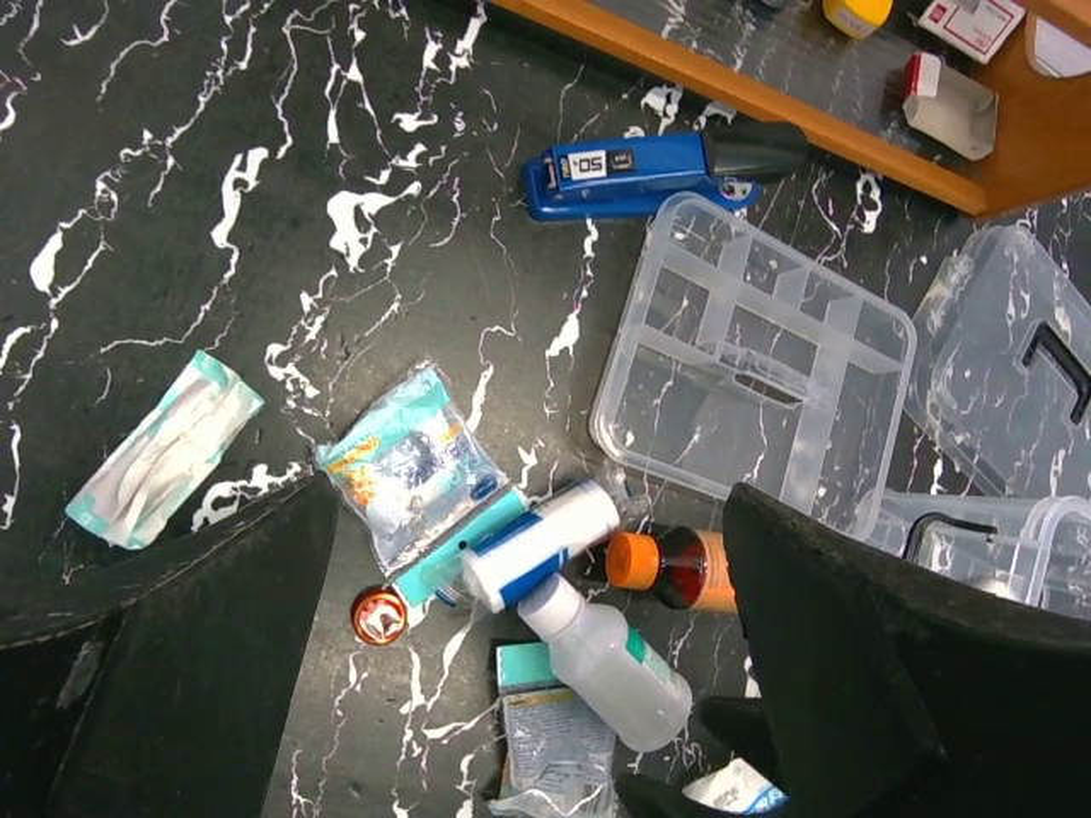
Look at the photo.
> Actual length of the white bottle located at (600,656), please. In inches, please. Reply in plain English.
That's around 4 inches.
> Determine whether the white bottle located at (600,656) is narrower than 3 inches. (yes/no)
yes
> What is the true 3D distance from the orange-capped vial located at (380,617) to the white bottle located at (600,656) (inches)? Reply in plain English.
That's roughly 4 inches.
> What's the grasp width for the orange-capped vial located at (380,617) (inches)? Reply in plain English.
It measures about 1 inch.
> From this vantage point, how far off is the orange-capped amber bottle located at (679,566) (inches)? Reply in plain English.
The camera is 14 inches from the orange-capped amber bottle located at (679,566).
